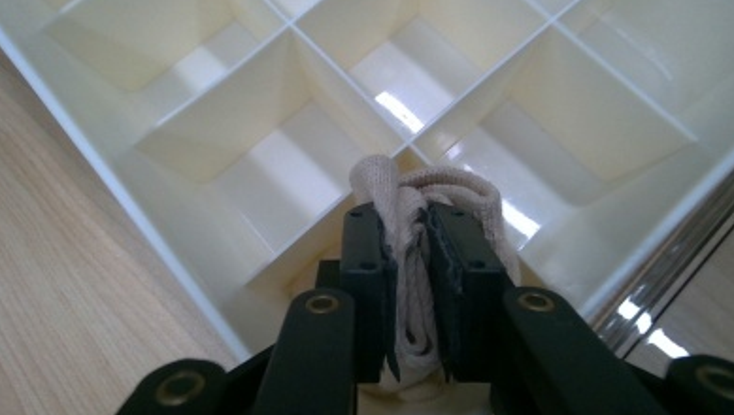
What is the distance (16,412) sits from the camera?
0.155 m

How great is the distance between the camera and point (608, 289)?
0.275 ft

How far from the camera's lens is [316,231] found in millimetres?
120

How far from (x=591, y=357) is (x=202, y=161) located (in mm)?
144

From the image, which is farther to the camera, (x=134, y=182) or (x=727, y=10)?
(x=727, y=10)

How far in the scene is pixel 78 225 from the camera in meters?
0.173

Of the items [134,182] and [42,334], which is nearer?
[134,182]

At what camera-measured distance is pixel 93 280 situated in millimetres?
167

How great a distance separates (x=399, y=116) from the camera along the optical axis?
0.176m

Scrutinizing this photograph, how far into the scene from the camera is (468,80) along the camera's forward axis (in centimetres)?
17.9

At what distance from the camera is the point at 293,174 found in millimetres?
172

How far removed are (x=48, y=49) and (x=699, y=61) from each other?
0.786 ft

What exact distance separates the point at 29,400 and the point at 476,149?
0.201 m

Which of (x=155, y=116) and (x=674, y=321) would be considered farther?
(x=155, y=116)

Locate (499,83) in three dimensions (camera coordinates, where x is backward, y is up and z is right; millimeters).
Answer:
(-147, 44, 47)

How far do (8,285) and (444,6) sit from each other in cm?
21.4

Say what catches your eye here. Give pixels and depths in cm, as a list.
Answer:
- tray [82,125]: 10.0 cm

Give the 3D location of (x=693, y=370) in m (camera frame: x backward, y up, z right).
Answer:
(-0.054, -0.022, 0.044)
